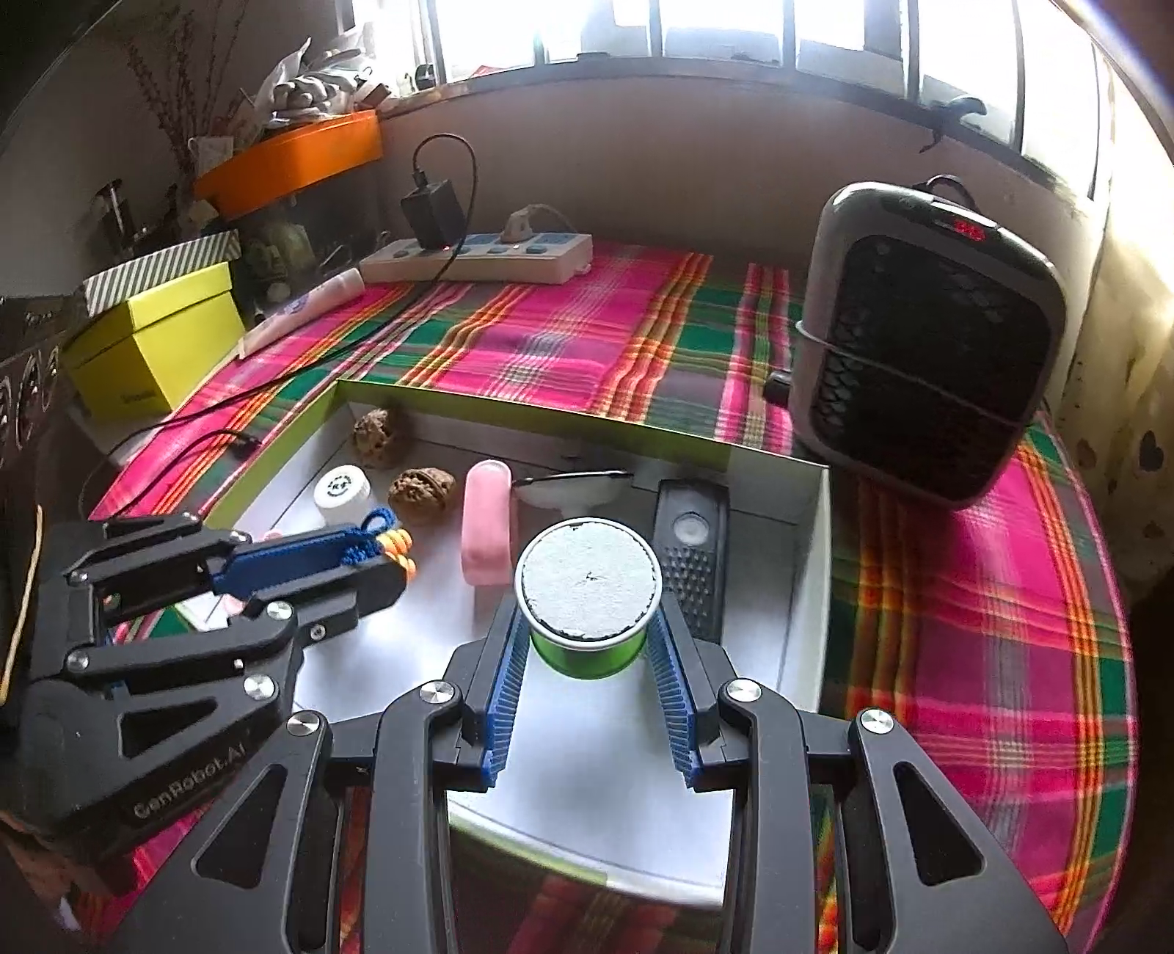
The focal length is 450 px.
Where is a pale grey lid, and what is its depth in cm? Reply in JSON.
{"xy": [587, 594], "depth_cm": 10.0}
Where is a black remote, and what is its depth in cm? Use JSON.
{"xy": [690, 558], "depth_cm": 14.2}
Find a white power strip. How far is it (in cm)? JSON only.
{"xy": [476, 257], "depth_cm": 36.4}
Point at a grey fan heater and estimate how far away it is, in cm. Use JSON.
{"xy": [932, 352], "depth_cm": 12.7}
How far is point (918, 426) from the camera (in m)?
0.147
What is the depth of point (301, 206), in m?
0.380
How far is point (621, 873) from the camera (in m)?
0.095
